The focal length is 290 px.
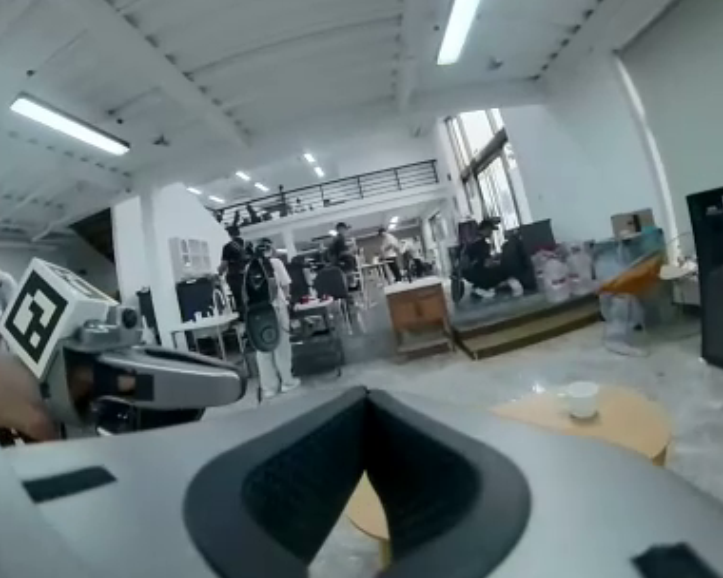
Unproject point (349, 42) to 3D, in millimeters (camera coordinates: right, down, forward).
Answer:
(-109, -2013, 1802)

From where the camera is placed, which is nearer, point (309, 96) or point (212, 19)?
point (212, 19)

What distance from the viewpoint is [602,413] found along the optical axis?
78.4cm

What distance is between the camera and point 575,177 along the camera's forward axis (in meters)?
2.926

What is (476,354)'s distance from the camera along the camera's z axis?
8.736 ft

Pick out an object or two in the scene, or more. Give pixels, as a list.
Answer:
- table [617,424]

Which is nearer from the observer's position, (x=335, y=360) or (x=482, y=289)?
(x=335, y=360)

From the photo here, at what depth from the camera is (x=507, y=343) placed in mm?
2627

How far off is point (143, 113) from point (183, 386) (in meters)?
3.153

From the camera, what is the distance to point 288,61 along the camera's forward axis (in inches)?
74.87

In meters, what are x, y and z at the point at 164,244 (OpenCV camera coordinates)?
(-2.665, -0.519, 3.367)

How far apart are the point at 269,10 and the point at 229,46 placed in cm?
45.9

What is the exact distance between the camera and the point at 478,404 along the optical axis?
194.2 cm

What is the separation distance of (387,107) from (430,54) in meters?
0.917

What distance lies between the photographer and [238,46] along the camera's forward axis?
157.6 cm

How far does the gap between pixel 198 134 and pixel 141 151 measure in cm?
77.5

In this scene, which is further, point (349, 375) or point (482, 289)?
point (482, 289)

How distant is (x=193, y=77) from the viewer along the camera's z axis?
1758 millimetres
